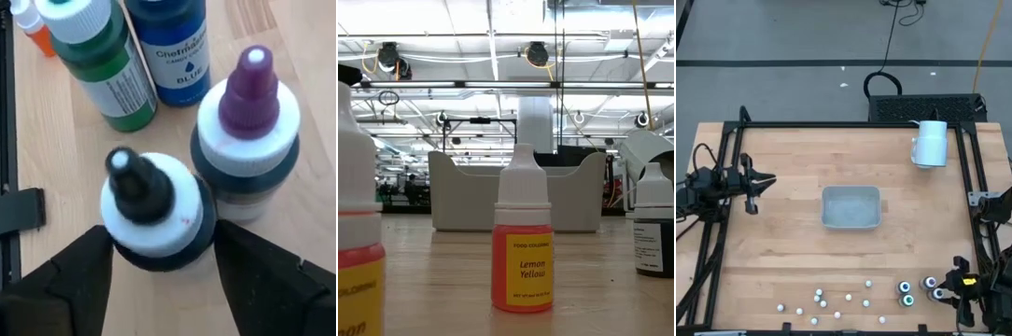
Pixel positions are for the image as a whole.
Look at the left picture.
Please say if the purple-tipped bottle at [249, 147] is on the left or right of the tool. right
